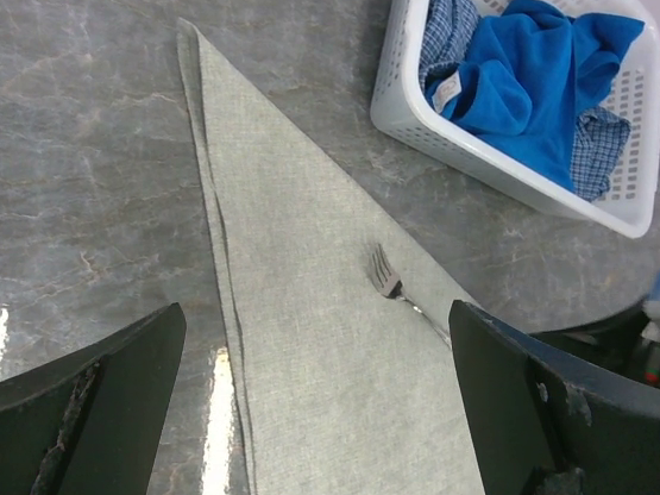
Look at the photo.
Looking at the napkin located at column 314, row 362 and pixel column 629, row 182, what sits nearer the lens is the napkin located at column 314, row 362.
Along the camera's viewing axis, pixel column 426, row 148 is 451 millimetres out.
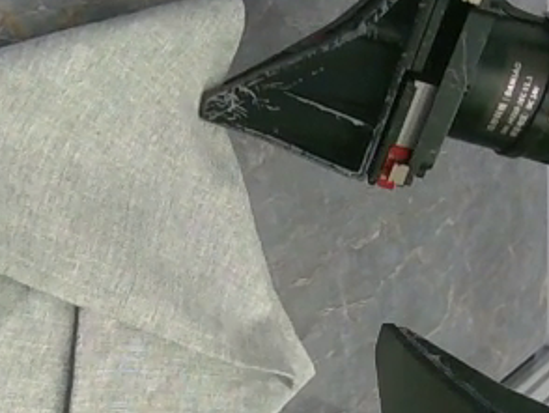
Looking at pixel column 430, row 199 and pixel column 103, row 58, what sits nearer the lens is pixel column 103, row 58.
Along the camera's viewing axis, pixel column 122, row 292 is 322 millimetres out.
